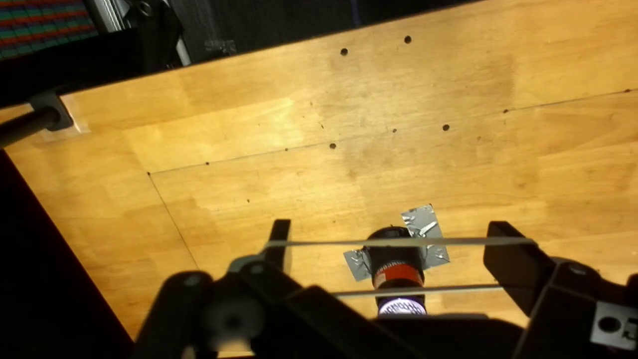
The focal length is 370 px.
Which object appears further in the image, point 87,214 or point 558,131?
point 87,214

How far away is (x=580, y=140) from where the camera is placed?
19.91 inches

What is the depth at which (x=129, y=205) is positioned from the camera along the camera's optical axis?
2.088 feet

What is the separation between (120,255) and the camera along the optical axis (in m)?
0.703

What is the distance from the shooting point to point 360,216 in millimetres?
605

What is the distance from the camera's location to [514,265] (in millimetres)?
137

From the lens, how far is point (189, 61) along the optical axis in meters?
1.373

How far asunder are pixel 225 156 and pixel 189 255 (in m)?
0.232

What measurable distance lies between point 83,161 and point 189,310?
0.620m

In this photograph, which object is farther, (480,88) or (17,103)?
(17,103)

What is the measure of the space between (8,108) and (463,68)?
0.673m

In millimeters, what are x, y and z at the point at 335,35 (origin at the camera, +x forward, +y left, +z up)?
(464, -18, 185)

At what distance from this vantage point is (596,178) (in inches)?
20.98

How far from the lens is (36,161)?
0.604 metres

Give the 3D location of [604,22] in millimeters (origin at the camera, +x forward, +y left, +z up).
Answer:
(429, -332, 186)

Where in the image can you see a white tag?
(617, 325)

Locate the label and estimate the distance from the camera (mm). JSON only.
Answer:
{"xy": [398, 274], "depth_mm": 534}

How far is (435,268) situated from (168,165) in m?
0.484

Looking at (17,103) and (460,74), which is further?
(17,103)
